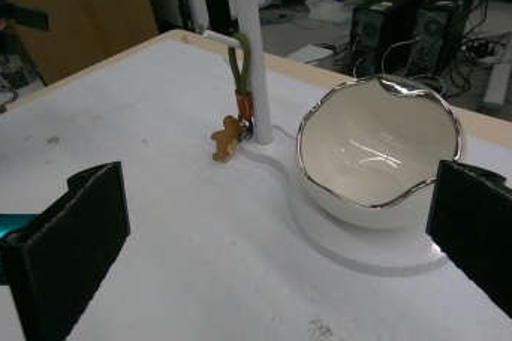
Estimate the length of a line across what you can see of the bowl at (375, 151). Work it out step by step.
Physical size: about 12.5 cm
Edges: (333, 216), (416, 83)
Apparent size = sqrt((416 - 333)^2 + (216 - 83)^2) = 157 px
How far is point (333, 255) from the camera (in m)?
0.279
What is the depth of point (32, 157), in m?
0.468
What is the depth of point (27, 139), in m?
0.507
